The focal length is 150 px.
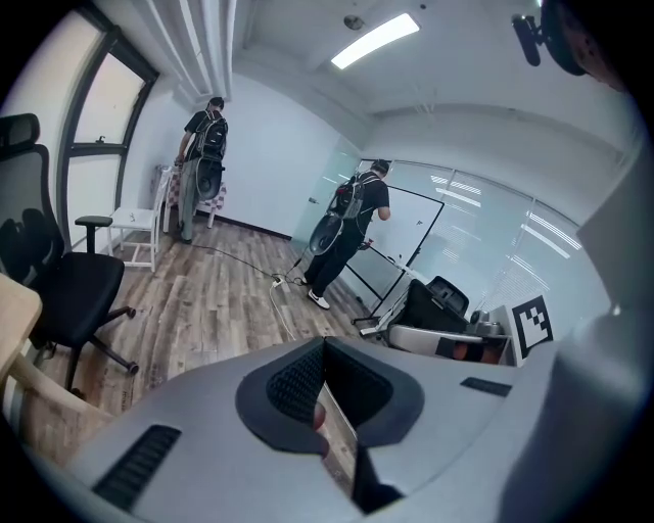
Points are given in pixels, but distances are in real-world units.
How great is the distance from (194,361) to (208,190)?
159.6cm

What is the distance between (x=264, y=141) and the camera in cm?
207.3

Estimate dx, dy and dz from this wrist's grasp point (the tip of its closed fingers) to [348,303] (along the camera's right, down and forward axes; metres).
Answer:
(0.360, 0.519, 2.025)

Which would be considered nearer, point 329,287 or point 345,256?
point 345,256

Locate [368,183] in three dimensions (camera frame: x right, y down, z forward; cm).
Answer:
(43.0, -76.3, 133.6)

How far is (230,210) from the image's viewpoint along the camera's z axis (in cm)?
246.3

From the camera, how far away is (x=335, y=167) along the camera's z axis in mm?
2809

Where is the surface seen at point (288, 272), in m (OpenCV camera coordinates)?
(-0.481, 0.120, 2.130)

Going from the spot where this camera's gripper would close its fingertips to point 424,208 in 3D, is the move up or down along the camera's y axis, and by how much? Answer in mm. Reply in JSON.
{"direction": "up", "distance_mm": 679}

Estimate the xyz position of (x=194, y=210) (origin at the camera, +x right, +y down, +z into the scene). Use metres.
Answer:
(-1.502, -0.620, 1.451)

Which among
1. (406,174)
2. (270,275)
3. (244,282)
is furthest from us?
(406,174)

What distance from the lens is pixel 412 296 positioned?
3.424 ft

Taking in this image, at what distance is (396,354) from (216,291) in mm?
1514

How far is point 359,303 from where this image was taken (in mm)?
2273

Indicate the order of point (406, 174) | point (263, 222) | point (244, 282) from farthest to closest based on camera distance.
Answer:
point (263, 222), point (406, 174), point (244, 282)

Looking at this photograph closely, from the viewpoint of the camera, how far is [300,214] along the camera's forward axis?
3045 millimetres

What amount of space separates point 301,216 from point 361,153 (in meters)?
1.896

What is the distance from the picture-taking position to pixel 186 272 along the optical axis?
1.172m

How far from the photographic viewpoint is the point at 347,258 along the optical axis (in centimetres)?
160.3

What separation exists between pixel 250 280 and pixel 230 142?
2243 mm

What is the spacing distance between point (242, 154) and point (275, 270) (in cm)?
199.3

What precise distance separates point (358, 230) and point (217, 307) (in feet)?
4.689

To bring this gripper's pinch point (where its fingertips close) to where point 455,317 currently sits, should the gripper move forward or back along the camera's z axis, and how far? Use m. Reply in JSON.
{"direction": "forward", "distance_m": 0.625}

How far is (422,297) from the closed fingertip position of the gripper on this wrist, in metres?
1.087

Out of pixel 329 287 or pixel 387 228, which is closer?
pixel 387 228

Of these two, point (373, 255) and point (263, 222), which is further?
point (263, 222)

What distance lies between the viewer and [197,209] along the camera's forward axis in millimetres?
2196
